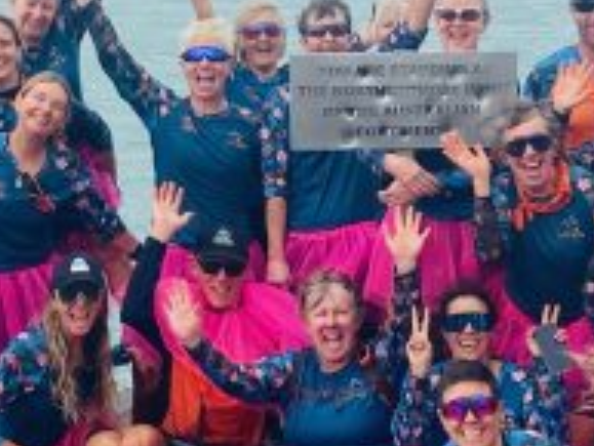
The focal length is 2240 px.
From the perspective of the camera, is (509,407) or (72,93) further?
(72,93)

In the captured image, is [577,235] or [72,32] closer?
[577,235]

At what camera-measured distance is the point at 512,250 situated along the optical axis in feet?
31.1

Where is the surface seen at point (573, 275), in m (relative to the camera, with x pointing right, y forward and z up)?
(1.16, 9.38, -0.22)

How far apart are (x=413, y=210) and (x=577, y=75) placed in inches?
37.7

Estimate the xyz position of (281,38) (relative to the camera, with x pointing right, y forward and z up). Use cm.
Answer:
(-7, 1055, 87)

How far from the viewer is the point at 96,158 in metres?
10.6

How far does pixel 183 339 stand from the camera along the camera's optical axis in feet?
30.2

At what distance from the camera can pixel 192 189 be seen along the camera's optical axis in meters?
10.3

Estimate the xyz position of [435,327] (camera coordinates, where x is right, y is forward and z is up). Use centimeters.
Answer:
(57, 922, -43)

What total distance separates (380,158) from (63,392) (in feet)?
5.95

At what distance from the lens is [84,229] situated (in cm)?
1035

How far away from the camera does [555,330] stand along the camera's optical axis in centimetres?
903

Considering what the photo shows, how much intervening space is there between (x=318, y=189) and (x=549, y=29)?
120 feet

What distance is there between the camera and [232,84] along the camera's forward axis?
10.3 meters

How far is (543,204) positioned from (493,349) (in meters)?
0.66

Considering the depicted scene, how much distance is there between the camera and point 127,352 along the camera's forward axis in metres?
10.2

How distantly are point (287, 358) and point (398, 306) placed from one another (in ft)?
1.68

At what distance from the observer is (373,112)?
392 inches

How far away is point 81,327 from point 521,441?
6.73ft
